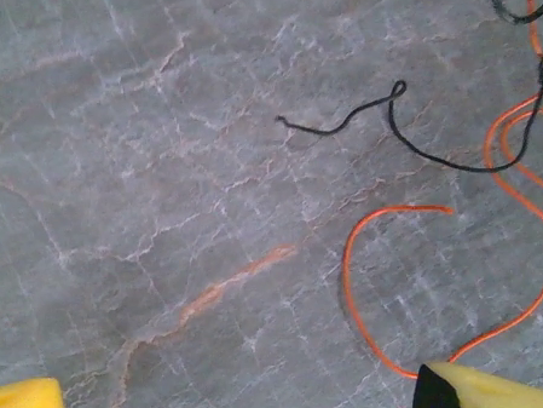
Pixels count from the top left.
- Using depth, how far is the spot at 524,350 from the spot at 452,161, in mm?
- around 90mm
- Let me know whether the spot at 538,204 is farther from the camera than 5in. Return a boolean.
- true
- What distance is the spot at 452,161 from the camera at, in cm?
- around 22cm
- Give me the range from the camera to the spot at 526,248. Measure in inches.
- around 9in
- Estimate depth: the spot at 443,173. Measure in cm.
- around 22cm
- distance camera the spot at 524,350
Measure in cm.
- around 22cm
